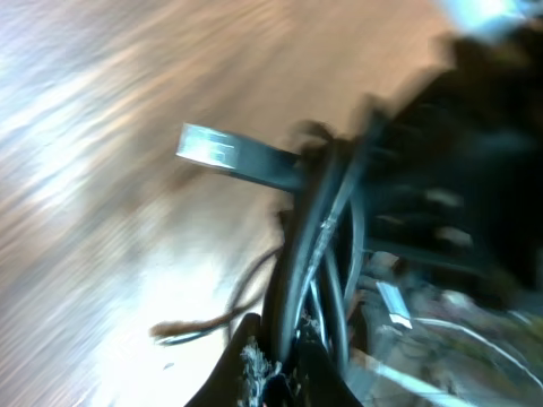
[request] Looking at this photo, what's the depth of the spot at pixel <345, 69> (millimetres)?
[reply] 383 millimetres
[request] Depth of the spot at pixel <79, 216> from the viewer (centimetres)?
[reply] 24.6 centimetres
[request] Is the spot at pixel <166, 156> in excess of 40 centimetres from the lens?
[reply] no
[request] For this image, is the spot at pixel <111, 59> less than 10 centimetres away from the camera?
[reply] no
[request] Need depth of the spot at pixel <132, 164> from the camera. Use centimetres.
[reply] 26.4 centimetres
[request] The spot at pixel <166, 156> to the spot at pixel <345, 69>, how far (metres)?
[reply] 0.216 metres
